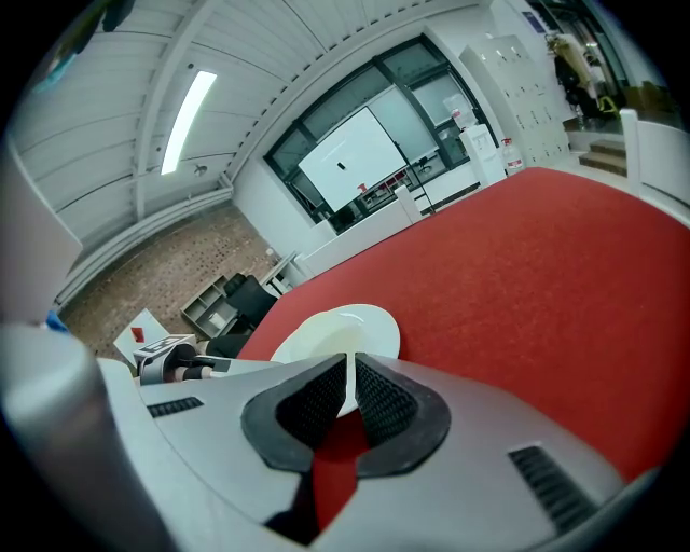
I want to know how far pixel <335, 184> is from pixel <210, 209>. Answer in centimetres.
252.8 cm

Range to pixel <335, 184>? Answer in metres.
2.026 m

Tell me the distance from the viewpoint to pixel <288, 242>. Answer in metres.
3.184 m

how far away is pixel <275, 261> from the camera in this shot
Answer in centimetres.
326.6 cm

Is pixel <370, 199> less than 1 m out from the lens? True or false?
False

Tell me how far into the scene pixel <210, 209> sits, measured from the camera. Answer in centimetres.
245.4 cm

